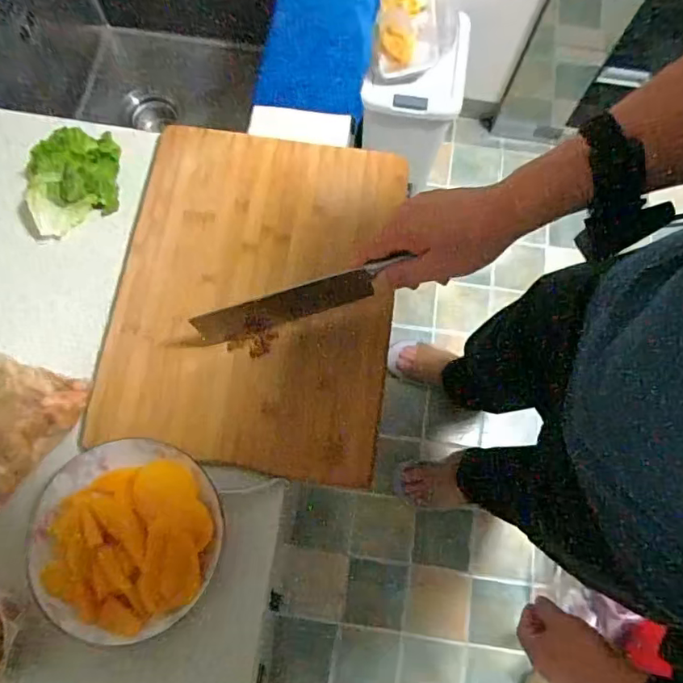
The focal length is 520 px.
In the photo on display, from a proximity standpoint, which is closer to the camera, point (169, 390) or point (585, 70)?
point (169, 390)

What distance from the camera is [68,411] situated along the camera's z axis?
518mm

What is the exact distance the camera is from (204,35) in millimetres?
935

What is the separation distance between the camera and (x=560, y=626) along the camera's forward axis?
556mm

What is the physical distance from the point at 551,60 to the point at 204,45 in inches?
45.55

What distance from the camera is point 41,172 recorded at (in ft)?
1.944

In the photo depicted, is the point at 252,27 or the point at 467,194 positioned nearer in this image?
the point at 467,194

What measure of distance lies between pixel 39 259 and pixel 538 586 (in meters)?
1.261

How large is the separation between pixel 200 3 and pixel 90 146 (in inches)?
17.06

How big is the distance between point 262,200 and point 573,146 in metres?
0.326

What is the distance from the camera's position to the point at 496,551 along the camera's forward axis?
1.297 meters

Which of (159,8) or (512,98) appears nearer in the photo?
(159,8)

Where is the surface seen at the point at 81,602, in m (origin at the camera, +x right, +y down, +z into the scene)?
(-0.233, 0.233, 0.466)

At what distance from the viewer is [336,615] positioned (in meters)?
1.236

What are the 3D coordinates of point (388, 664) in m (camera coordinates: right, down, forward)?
(0.110, 0.750, 1.210)

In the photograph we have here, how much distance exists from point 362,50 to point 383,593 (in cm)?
115.7

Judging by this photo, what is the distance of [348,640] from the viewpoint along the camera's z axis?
1218 millimetres

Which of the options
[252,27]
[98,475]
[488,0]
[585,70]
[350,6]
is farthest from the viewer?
[585,70]

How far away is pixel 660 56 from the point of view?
1.206 meters

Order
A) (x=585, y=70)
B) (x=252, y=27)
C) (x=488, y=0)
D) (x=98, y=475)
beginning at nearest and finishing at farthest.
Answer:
(x=98, y=475), (x=252, y=27), (x=488, y=0), (x=585, y=70)

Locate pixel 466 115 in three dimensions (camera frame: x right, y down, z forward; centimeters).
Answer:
(37.4, -67.7, 156.5)

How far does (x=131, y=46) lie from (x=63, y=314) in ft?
1.970

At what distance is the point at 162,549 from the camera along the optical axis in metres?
0.476
